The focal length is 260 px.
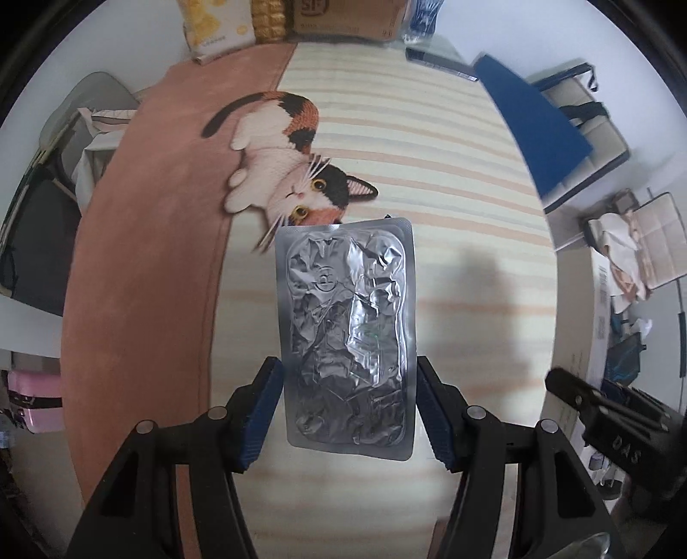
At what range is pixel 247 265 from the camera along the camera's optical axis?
268 mm

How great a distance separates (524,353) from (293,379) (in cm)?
30.0

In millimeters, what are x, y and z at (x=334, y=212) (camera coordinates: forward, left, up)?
(290, 14, 91)

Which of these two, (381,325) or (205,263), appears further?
(205,263)

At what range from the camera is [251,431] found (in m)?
0.067

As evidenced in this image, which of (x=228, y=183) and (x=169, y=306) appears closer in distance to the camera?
(x=169, y=306)

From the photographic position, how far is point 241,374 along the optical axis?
0.241m

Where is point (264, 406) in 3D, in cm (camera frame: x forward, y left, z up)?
(8.0, 2.7, -3.8)

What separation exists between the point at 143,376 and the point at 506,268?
462 millimetres

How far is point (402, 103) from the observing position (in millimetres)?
352

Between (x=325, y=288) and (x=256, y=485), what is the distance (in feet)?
0.816

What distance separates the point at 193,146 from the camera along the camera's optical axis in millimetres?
304

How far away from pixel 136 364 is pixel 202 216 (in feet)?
0.643

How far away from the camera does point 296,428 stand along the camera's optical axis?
0.333ft

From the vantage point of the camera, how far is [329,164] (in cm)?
30.6

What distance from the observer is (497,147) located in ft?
1.146

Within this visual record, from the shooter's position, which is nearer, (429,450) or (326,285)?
(326,285)

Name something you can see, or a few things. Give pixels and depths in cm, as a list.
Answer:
- blue board [533, 129]: 54.3 cm
- striped mat [451, 207]: 30.6 cm
- crinkled silver foil pack [349, 331]: 9.9 cm
- printed calico cat [292, 172]: 30.0 cm
